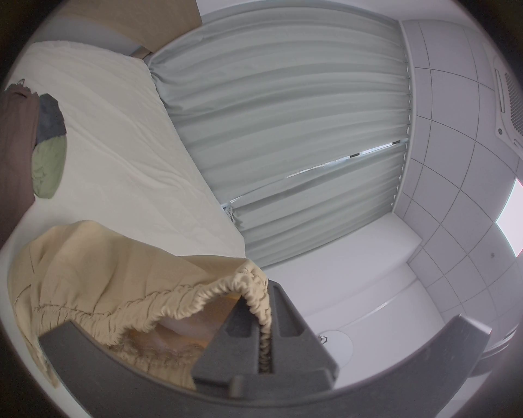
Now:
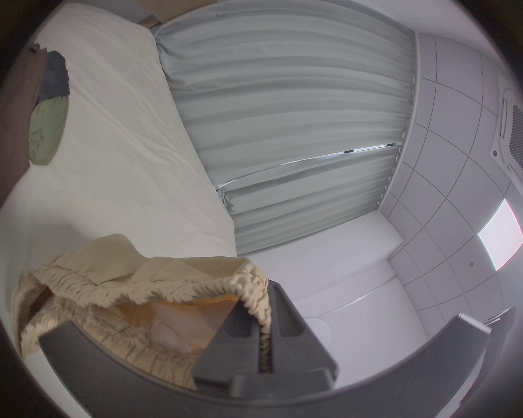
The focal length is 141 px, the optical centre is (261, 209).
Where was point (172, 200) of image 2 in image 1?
[175, 222]
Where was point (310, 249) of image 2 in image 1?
[325, 260]
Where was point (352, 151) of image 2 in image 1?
[358, 154]
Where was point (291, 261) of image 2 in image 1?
[306, 274]
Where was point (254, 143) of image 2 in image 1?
[256, 159]
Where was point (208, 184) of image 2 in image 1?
[214, 203]
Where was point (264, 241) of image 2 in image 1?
[277, 255]
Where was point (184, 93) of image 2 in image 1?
[183, 118]
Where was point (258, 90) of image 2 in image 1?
[253, 106]
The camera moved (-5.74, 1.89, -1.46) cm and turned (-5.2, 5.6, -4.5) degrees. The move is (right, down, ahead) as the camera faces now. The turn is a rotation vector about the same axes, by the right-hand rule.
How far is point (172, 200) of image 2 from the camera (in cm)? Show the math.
In image 1: (175, 222)
Lens distortion: too large to triangulate
Depth ≈ 55.7 cm
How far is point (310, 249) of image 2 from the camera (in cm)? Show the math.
In image 1: (325, 260)
Lens distortion: too large to triangulate
Depth ≈ 213.4 cm
